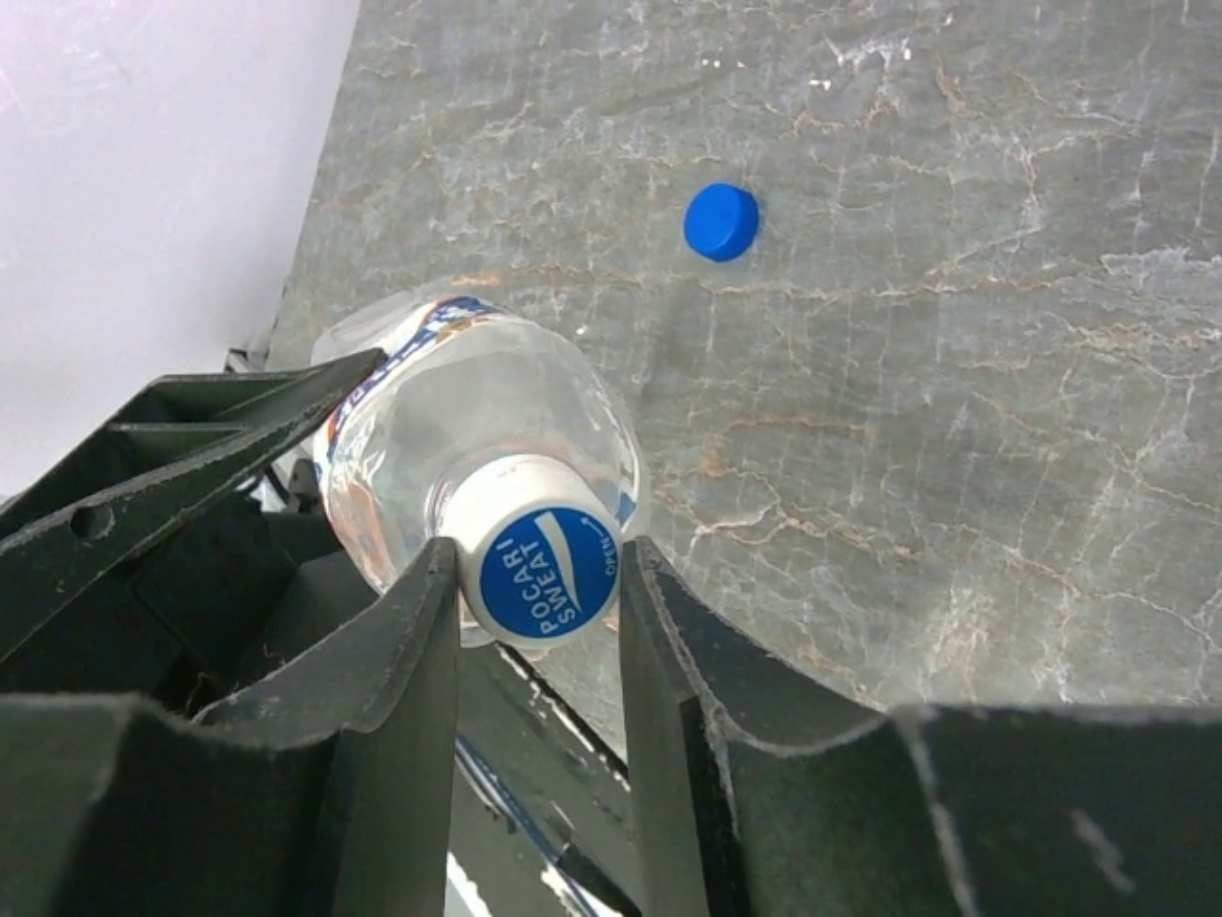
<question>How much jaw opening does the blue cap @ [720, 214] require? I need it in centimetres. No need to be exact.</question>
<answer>3 centimetres</answer>
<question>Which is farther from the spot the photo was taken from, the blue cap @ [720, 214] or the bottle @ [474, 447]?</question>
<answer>The blue cap</answer>
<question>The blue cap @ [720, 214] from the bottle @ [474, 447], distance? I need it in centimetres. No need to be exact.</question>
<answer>21 centimetres</answer>
